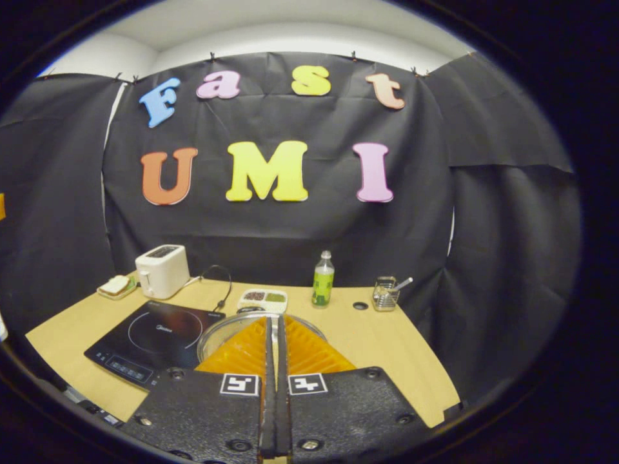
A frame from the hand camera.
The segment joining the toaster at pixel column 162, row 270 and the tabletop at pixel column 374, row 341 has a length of 69.8 cm.
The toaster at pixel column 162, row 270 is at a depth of 54.2 cm.
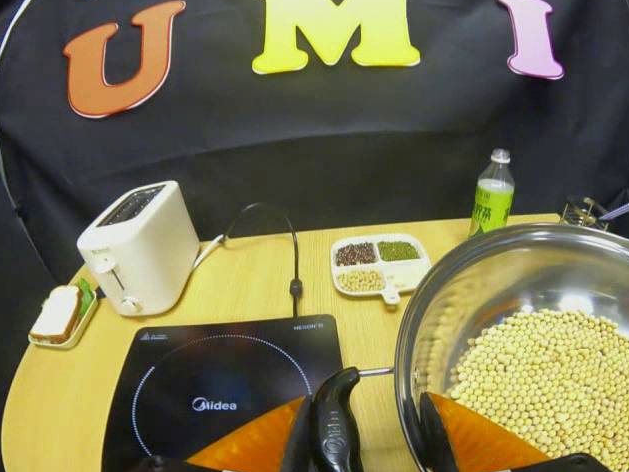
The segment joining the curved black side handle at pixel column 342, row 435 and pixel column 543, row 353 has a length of 18.1 cm.
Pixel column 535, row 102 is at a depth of 54.3 cm.
